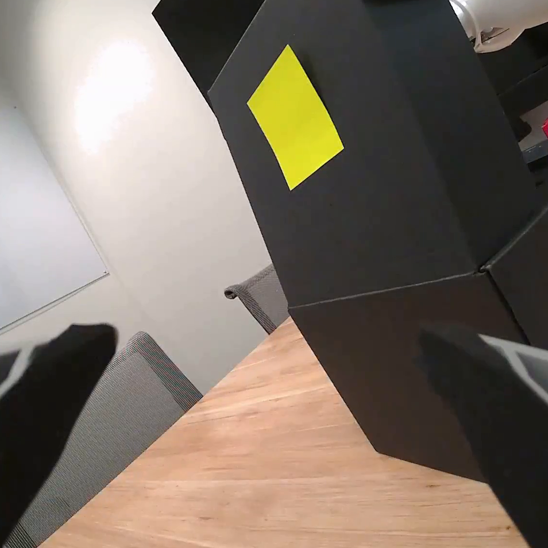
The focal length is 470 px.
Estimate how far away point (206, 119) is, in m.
1.936
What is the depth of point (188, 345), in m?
2.520
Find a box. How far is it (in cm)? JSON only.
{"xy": [420, 217], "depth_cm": 25.5}
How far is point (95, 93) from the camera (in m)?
2.305
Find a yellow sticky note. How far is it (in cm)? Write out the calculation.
Pixel: (287, 107)
Endpoints: (268, 71), (318, 169)
Size in the image = √((318 − 268)² + (169 − 71)²) = 110 px
Physical size ≈ 7.8 cm
Distance = focal length × physical size / size in the image = 470 × 7.8 / 110 = 33.3 cm
